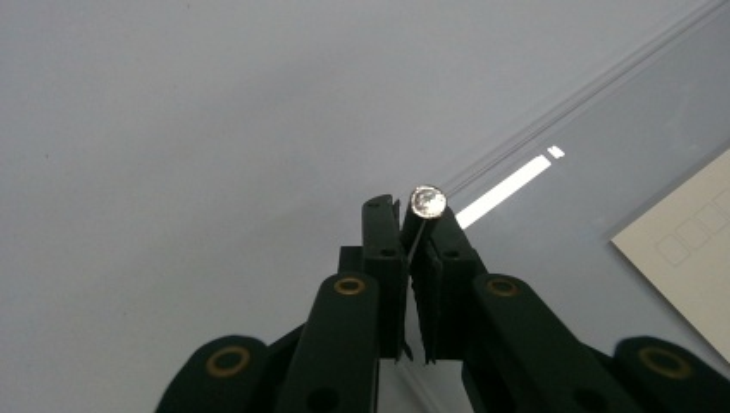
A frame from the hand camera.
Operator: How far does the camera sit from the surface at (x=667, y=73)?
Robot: 159 mm.
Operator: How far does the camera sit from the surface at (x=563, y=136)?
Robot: 148 mm.
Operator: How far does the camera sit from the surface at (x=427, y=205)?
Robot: 83 mm.
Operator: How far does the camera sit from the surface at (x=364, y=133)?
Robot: 149 mm.
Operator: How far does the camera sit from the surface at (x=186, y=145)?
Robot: 147 mm.
